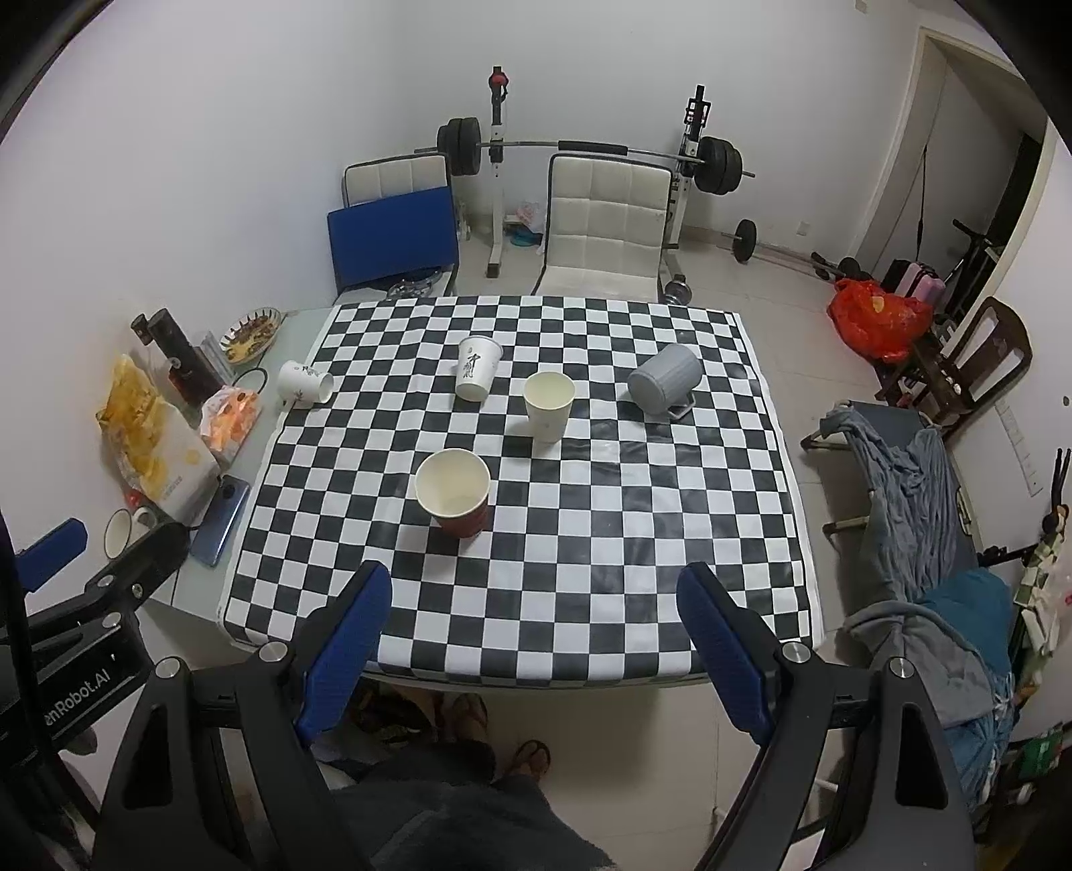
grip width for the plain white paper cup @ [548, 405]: 6.2cm
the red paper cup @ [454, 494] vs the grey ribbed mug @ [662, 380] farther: The grey ribbed mug
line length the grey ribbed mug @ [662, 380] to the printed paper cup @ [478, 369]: 28.2cm
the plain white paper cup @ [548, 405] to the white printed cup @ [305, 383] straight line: 41.9cm
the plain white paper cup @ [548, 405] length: 10.6cm
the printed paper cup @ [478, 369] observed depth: 62.5cm
